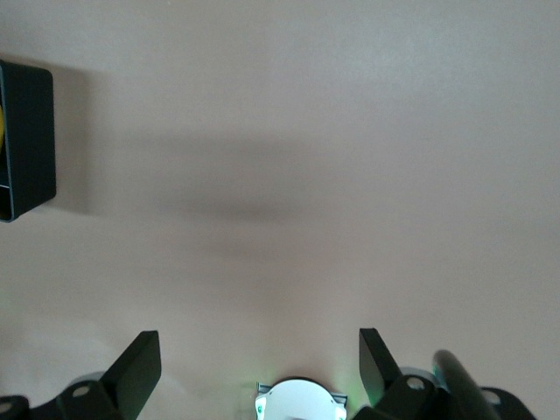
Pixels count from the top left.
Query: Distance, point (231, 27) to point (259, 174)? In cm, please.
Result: 22.2 cm.
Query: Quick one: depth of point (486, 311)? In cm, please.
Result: 58.8 cm.
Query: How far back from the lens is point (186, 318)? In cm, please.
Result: 67.2 cm.
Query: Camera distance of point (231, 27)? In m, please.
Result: 0.491 m.
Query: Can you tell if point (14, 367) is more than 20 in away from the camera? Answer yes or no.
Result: Yes.
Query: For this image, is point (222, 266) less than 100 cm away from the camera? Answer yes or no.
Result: Yes.
